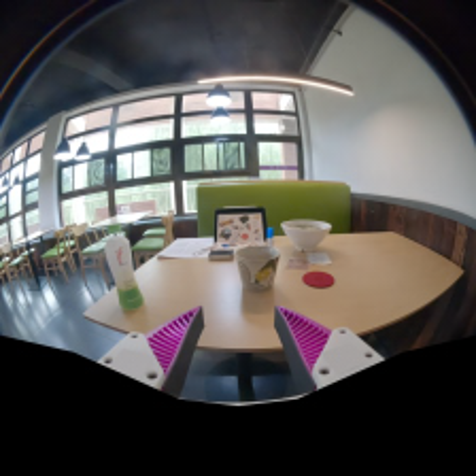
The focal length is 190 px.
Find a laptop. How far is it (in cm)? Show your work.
Position in the image: (241, 224)
Opposite edges: (215, 226), (264, 226)
Span in pixels = 264 - 215 = 49 px
Actual span: about 22.7 cm
Depth = focal length * actual span / span in pixels = 190 * 22.7 / 49 = 88.0 cm
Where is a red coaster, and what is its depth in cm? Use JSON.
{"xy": [319, 279], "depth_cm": 43.0}
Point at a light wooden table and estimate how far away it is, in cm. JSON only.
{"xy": [372, 273], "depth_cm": 41.9}
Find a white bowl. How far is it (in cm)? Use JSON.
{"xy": [307, 234], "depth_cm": 60.4}
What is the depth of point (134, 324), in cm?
28.7
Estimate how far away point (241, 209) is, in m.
0.892
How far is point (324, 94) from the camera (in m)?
1.860
